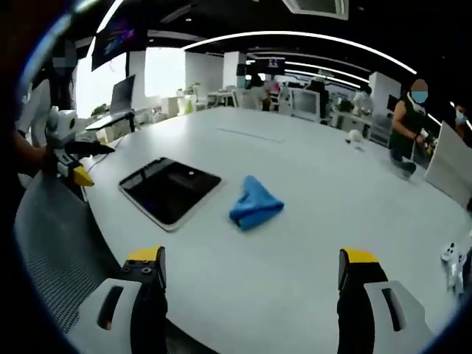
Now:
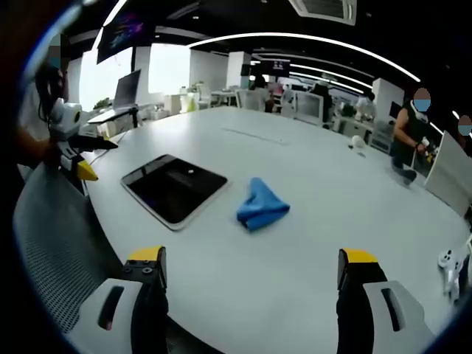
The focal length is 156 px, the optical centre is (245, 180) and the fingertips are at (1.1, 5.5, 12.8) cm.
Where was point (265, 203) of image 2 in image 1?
[258, 201]
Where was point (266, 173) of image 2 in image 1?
[261, 171]
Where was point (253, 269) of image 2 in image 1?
[247, 268]
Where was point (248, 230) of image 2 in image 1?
[242, 229]
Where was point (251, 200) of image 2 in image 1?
[244, 199]
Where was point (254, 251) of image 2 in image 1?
[249, 250]
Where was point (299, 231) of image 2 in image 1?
[294, 229]
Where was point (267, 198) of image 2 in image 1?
[260, 196]
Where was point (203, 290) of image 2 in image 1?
[199, 289]
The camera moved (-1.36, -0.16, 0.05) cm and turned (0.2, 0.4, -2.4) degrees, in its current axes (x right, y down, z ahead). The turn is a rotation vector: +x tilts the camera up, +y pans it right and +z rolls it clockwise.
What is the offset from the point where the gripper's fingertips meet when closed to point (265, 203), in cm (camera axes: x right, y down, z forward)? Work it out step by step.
Same point in image 1: (258, 201)
Lens distortion: small
Corrected for the turn = (258, 201) rotated by (-0.2, -0.4, 2.4) degrees = (256, 202)
Parallax in x = 256 - 265 = -9 px, too small to triangulate
Depth ≈ 25.1 cm
Right of the camera = (x - centre x) * depth / focal length = (265 - 245) * 25.1 / 156 = 3.2 cm
Down from the camera = (y - centre y) * depth / focal length = (203 - 180) * 25.1 / 156 = 3.7 cm
Offset = (right, down, depth) - fingertips = (3.2, 3.7, 25.1) - (1.1, 5.5, 12.8) = (2.1, -1.8, 12.3) cm
Between the fingers? no
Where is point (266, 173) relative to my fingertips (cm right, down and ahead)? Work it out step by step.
Same point in image 1: (261, 171)
Lens distortion: small
Corrected for the turn = (261, 171) rotated by (-0.2, -0.4, 2.4) degrees = (260, 172)
Parallax in x = 260 - 266 = -6 px, too small to triangulate
Depth ≈ 37.3 cm
Right of the camera = (x - centre x) * depth / focal length = (266 - 245) * 37.3 / 156 = 5.0 cm
Down from the camera = (y - centre y) * depth / focal length = (173 - 180) * 37.3 / 156 = -1.7 cm
Offset = (right, down, depth) - fingertips = (5.0, -1.7, 37.3) - (1.1, 5.5, 12.8) = (3.9, -7.2, 24.5) cm
Between the fingers? no
